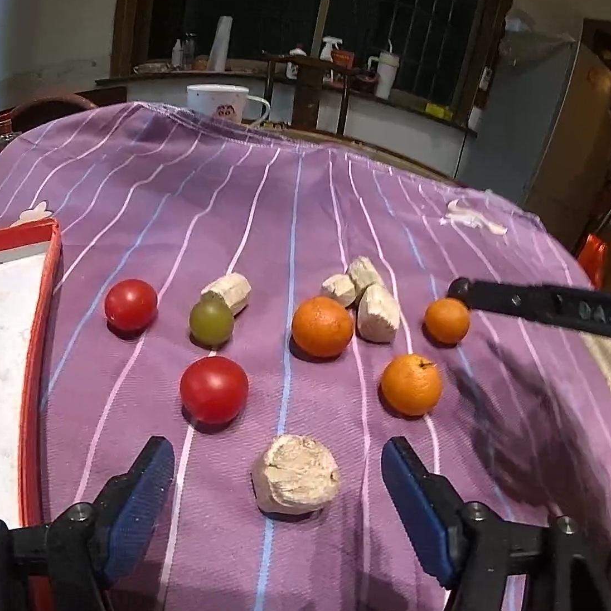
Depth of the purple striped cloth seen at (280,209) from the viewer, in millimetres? Around 329 millimetres.
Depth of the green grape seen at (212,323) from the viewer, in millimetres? Around 184 millimetres.
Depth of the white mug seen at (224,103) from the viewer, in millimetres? Around 424 millimetres.
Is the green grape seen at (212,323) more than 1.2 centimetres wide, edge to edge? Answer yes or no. Yes.
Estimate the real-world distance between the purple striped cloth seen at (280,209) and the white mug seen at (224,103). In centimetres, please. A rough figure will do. Best guess: 27 centimetres.
